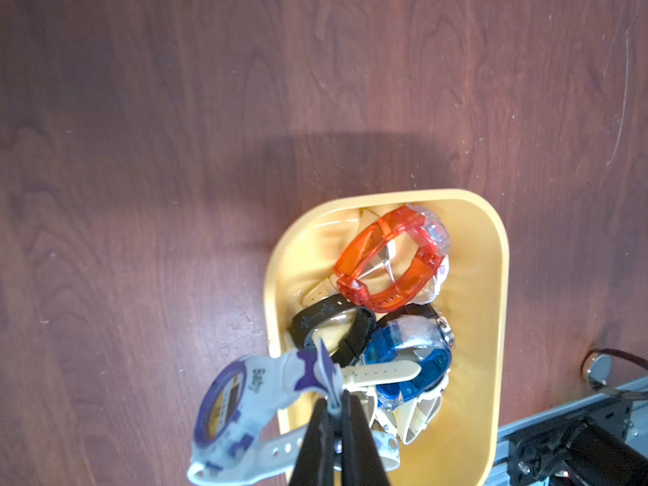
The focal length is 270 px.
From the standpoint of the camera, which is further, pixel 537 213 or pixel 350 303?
pixel 537 213

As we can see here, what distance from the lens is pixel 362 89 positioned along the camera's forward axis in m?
0.205

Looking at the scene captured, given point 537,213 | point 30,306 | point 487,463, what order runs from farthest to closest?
1. point 537,213
2. point 487,463
3. point 30,306

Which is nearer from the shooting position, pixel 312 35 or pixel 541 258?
pixel 312 35

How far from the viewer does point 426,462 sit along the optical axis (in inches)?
8.82

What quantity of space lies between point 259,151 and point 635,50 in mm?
380

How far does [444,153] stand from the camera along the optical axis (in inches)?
9.02

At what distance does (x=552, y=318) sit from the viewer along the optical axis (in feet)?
0.958

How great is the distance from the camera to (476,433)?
0.215m

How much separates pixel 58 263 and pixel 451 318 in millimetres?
292

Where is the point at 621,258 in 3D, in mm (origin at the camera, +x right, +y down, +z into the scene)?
(353, 17, 300)

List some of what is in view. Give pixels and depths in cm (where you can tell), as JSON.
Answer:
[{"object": "black band", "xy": [322, 314]}, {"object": "wooden table", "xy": [124, 168], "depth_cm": 18.2}, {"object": "storage box", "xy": [479, 358], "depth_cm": 21.1}, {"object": "white-and-purple watch", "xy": [250, 391], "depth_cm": 10.2}]

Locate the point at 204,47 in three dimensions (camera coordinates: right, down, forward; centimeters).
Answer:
(-7.5, -11.7, 18.1)

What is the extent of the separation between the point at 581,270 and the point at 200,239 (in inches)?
15.38

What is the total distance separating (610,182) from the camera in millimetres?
277

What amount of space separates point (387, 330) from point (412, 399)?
68 mm

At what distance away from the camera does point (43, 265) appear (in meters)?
0.181

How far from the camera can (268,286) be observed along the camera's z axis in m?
0.164
